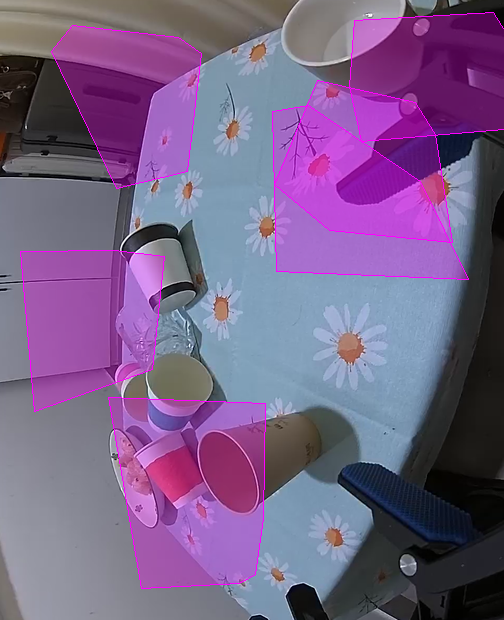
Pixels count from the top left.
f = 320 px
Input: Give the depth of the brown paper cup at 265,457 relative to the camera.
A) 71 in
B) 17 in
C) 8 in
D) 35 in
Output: C)
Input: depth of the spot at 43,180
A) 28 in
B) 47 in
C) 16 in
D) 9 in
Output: B)
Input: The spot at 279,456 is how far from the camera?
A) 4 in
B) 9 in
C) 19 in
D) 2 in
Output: B)
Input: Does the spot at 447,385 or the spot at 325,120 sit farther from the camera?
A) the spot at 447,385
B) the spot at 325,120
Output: B)
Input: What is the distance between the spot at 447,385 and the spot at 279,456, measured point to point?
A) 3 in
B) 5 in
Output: B)
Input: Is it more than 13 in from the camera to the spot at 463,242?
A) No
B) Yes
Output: A)
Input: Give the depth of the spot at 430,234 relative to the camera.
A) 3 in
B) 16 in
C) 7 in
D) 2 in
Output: C)
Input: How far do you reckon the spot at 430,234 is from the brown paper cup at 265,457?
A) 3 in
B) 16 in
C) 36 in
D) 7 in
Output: D)
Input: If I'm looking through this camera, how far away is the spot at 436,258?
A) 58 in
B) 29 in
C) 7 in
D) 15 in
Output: C)
